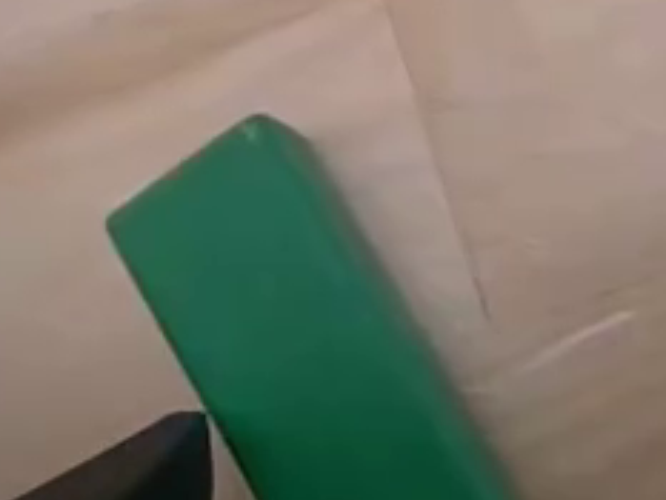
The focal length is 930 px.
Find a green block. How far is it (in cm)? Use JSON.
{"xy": [358, 444], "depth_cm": 10.8}
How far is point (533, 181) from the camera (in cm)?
11.6
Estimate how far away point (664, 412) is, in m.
0.113
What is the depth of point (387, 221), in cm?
12.1
